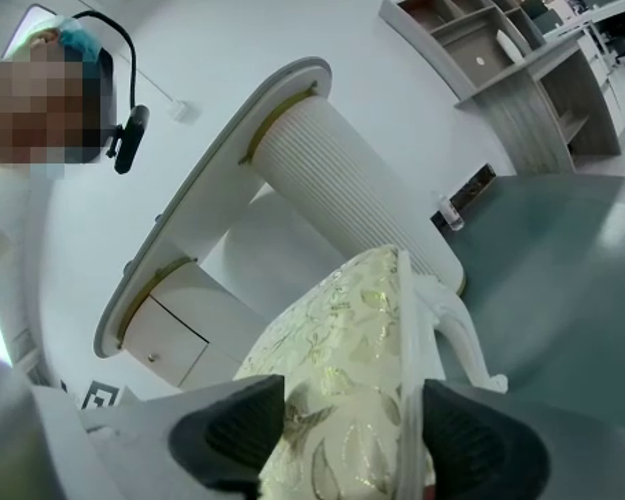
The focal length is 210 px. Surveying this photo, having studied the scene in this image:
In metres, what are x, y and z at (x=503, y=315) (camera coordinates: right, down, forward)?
(0.476, 0.155, 0.370)

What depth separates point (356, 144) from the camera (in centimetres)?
48.7

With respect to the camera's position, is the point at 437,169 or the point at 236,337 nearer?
the point at 236,337

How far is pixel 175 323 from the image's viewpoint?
1.799 ft

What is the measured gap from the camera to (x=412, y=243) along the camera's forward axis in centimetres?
51.5

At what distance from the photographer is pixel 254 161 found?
536mm

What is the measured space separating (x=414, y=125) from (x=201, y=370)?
128.8cm

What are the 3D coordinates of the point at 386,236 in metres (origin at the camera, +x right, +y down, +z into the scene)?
(0.191, -0.037, 0.516)

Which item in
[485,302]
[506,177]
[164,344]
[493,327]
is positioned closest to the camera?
[493,327]

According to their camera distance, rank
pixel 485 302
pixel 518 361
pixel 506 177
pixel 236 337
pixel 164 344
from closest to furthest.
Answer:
pixel 518 361, pixel 485 302, pixel 164 344, pixel 236 337, pixel 506 177

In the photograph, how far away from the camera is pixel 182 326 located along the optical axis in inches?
21.85

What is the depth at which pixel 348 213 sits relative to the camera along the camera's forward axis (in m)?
0.52

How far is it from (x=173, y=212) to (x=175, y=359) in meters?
0.41

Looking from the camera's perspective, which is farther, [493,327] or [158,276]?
[158,276]

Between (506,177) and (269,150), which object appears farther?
(506,177)

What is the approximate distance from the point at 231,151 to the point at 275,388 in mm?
512

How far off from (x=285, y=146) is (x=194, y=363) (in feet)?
2.10

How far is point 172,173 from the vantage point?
3.144 ft

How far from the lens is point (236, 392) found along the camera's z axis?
0.211 feet

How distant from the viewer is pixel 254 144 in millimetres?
497

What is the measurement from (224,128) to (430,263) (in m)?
0.60

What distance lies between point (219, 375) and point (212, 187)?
53.3cm

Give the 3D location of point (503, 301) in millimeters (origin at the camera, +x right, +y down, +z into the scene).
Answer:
(500, 125, 395)
